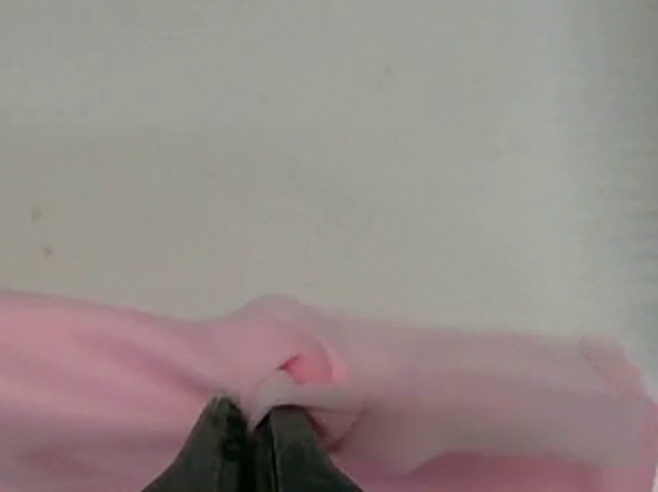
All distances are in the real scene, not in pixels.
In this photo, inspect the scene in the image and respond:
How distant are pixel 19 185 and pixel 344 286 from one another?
215 mm

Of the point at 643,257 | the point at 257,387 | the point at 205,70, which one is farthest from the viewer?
the point at 205,70

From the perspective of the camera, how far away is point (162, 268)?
1.586 ft

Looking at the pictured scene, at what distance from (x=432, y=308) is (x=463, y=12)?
16.6cm

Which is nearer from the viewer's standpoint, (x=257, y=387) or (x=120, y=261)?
(x=257, y=387)

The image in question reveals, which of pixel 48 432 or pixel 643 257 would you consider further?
pixel 643 257

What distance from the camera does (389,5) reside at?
50.3cm

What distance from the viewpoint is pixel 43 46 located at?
1.815 feet

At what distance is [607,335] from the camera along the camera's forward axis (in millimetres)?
419

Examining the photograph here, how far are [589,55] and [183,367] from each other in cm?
37.1

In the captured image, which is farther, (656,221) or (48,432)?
(656,221)

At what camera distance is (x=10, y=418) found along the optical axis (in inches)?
6.53

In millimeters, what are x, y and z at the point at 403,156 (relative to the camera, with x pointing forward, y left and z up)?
(472, -38, 47)

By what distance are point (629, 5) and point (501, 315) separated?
0.576 ft

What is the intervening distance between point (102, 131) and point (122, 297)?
0.350 ft

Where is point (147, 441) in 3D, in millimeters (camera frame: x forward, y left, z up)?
(159, 33, -36)

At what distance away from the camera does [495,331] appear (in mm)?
432

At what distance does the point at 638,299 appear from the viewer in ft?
1.38

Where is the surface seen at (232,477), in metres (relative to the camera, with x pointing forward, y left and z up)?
(0.104, 0.012, -0.028)

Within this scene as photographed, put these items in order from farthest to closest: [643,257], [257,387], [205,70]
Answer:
[205,70]
[643,257]
[257,387]

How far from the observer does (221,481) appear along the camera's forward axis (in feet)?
0.33

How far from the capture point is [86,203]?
0.51 m

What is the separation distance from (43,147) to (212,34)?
0.12 meters
